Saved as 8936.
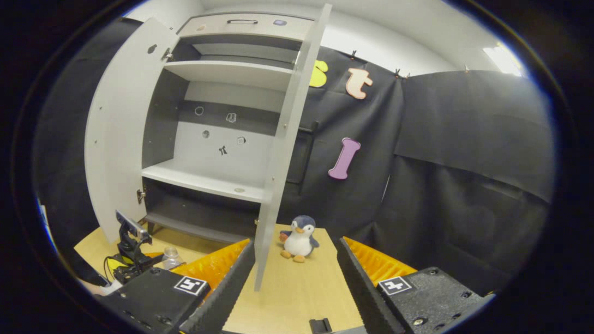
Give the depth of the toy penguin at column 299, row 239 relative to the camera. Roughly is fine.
734 millimeters
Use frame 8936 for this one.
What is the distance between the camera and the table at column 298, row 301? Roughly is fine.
474 millimeters
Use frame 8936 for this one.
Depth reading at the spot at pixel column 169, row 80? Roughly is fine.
449 millimeters
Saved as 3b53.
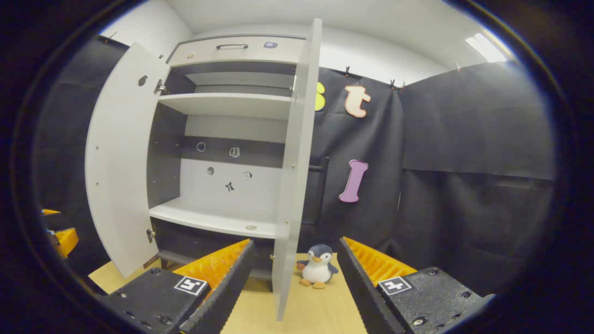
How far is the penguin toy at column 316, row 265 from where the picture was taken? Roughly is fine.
648 millimeters
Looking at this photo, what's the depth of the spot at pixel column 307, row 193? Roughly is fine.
1059 millimeters
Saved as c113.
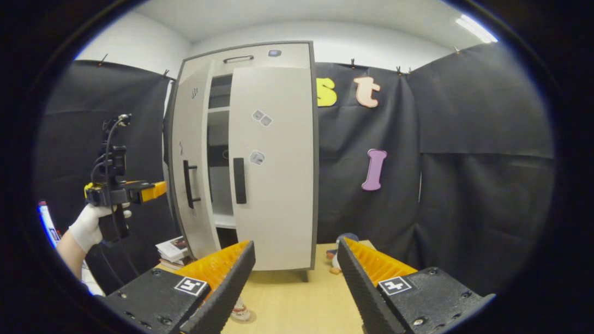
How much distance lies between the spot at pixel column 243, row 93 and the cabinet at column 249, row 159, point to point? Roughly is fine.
239 millimeters
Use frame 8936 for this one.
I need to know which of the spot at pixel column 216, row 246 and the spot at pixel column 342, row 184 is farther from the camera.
The spot at pixel column 342, row 184
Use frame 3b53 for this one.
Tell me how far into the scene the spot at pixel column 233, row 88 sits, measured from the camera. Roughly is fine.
683 millimeters
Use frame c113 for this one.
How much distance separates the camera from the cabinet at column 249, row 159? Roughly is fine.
510 millimeters
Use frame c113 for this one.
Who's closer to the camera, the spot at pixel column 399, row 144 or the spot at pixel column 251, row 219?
The spot at pixel column 251, row 219
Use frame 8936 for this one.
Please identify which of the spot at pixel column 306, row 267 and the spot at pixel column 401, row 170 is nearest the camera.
The spot at pixel column 306, row 267
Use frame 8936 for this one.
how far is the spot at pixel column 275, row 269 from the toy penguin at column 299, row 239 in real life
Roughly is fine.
196 millimeters
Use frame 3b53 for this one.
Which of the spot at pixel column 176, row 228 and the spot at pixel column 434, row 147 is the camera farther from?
The spot at pixel column 434, row 147
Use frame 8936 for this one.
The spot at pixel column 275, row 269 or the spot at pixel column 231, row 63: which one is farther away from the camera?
The spot at pixel column 275, row 269
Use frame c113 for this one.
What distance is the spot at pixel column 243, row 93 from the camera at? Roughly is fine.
490 millimeters
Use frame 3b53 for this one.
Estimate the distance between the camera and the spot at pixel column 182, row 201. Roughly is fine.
648 millimeters
